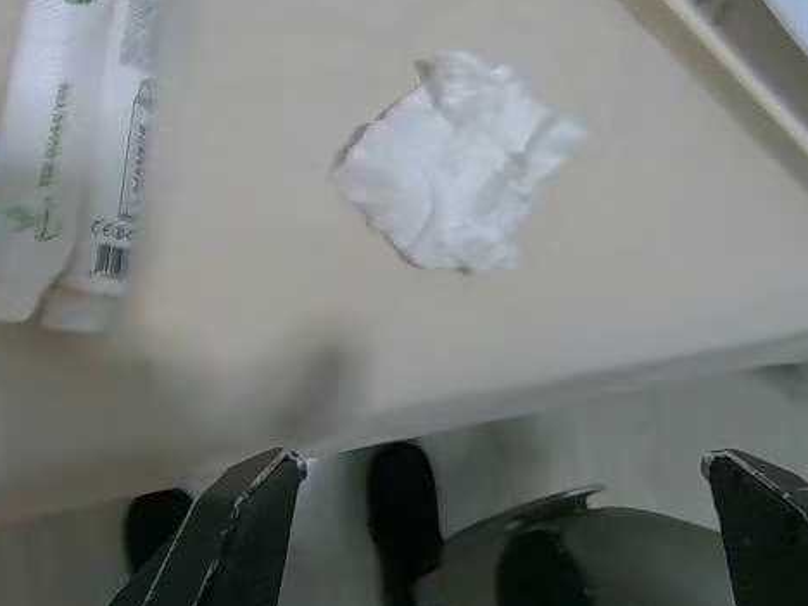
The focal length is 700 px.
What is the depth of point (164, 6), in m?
0.22
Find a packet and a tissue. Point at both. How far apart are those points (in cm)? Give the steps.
Packet: at (71, 130), depth ~ 18.9 cm
Tissue: at (453, 161), depth ~ 26.9 cm
Difference in the image plane ~ 10.4 cm
Depth difference = 26.9 - 18.9 = 8.0 cm
Total distance = sqrt(difference in the image plane**2 + depth difference**2) = sqrt(10.4**2 + 8.0**2) = 13.1 cm
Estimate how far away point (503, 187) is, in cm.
27.7
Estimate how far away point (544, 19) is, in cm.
28.5
